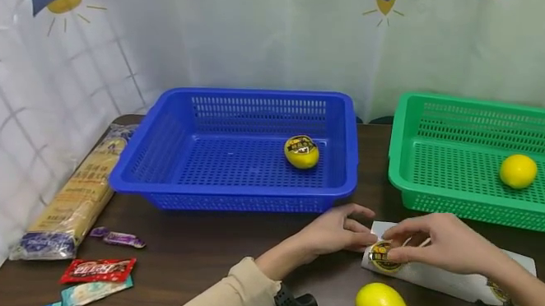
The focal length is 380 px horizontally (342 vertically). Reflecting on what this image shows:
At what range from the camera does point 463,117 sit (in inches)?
26.99

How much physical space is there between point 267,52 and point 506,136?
503mm

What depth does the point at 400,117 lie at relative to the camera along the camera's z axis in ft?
2.081

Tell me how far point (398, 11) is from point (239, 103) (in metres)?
0.356

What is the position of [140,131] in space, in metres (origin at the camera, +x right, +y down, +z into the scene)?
(-0.206, -0.039, 0.649)

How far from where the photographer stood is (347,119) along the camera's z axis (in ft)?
2.128

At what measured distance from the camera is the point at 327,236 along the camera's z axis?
511mm

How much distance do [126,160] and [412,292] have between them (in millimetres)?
462

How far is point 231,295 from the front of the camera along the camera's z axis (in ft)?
1.465

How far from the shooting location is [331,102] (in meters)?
0.714

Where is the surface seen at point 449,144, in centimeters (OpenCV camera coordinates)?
(35.1, -1.7, 71.6)

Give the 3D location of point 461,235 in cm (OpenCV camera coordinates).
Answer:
(22.0, 10.7, 42.3)

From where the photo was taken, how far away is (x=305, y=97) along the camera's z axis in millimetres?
728

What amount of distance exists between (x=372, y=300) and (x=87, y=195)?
466 millimetres

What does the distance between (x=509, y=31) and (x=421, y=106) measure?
0.210 meters

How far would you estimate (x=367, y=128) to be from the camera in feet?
2.565

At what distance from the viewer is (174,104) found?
72.5 centimetres
